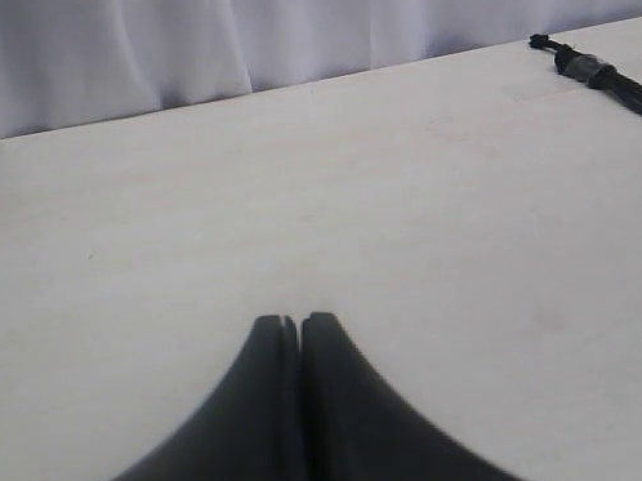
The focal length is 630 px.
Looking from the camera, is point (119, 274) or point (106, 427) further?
point (119, 274)

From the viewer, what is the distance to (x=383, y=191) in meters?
0.479

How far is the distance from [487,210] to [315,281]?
135 mm

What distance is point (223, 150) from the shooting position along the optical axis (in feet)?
1.831

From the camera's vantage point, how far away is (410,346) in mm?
357

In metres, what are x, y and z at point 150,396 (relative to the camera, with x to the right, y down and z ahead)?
(-0.093, 0.085, 0.346)

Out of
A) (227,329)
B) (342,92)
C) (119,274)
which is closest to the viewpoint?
(227,329)

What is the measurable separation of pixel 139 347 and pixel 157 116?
32.2 cm

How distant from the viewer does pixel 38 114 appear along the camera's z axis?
62.3cm

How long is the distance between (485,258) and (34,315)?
0.959 feet

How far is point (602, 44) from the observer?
643 mm

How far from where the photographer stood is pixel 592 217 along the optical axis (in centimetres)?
43.1

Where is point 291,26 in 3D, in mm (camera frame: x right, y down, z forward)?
(-29, -211, 621)

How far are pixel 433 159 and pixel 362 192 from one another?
0.070m

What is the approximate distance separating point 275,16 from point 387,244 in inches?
11.84

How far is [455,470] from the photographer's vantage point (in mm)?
67

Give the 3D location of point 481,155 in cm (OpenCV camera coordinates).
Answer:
(12.6, -6.7, 50.6)

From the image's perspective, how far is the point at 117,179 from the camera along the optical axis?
1.763 feet

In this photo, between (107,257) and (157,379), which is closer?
(157,379)

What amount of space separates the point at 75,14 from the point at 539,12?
46.3 cm

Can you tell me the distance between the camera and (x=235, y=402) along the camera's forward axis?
8.4 cm

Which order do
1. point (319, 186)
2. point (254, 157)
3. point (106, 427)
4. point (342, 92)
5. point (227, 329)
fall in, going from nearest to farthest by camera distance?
point (106, 427) < point (227, 329) < point (319, 186) < point (254, 157) < point (342, 92)
